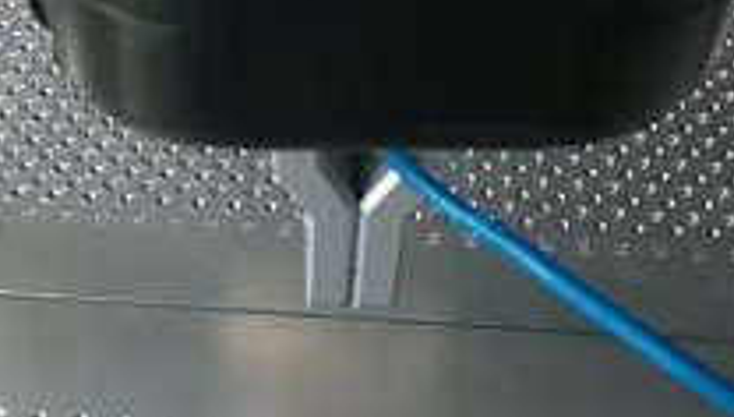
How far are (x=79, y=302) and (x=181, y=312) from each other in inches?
2.06

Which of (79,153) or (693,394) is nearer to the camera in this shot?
(693,394)

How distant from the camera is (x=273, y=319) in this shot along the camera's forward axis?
53.4cm

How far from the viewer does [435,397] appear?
51.4cm

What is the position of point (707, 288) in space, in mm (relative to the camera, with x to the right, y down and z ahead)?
(175, 41, 574)

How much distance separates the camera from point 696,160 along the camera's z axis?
636 millimetres

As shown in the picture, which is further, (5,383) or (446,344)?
(446,344)

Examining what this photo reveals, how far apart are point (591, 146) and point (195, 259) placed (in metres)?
0.24

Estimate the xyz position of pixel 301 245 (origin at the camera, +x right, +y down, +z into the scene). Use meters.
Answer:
(-0.035, 0.020, 0.569)

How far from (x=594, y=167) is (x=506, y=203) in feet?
0.20

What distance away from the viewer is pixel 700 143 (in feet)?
2.12

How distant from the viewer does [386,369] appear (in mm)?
522

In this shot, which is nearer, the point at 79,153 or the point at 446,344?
the point at 446,344

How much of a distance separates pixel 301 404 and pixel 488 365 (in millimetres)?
95

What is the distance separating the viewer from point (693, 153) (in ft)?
2.10

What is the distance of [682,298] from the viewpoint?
0.57 meters

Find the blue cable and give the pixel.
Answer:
[661, 362]

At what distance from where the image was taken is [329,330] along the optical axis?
1.753 ft
